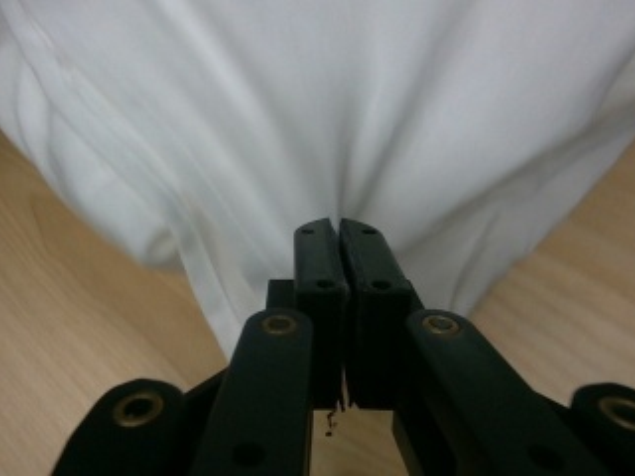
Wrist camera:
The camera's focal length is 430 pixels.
When the spot at column 304, row 284 and the spot at column 522, row 76 are compared by distance to the camera, the closer is the spot at column 304, row 284.
When the spot at column 469, row 94 and the spot at column 568, row 233 are compared by distance to the camera, the closer is the spot at column 469, row 94.
When the spot at column 522, row 86 and the spot at column 616, row 244 are compared by distance to the camera, the closer is the spot at column 522, row 86.
The distance between the lens and the spot at column 225, row 86 is sixteen centimetres.
The actual distance between the spot at column 469, row 94 and the spot at column 568, row 233 is close to seven centimetres.
The spot at column 304, row 284 and the spot at column 522, row 86 sit about eleven centimetres from each other.
